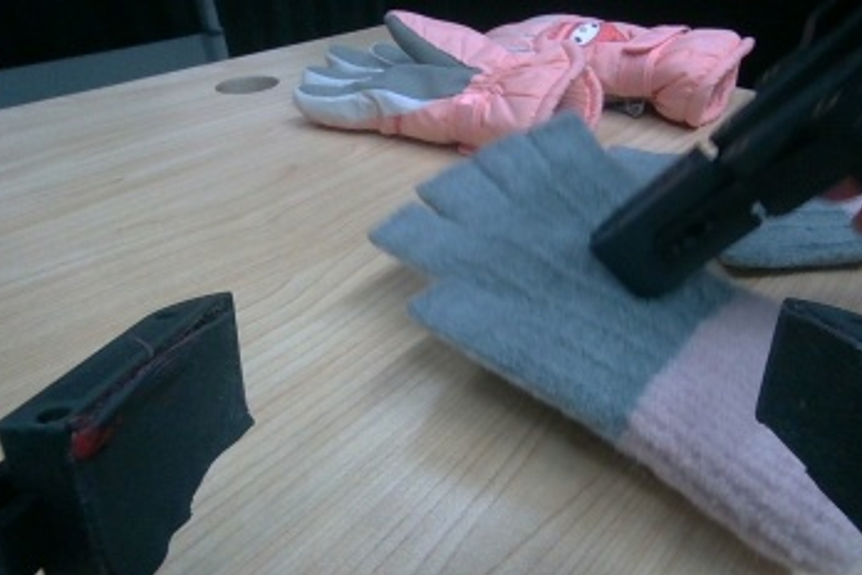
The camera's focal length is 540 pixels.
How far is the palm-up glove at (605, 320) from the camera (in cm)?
15.3
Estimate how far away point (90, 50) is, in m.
1.399
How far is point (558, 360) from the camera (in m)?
0.149
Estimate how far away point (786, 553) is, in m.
0.116
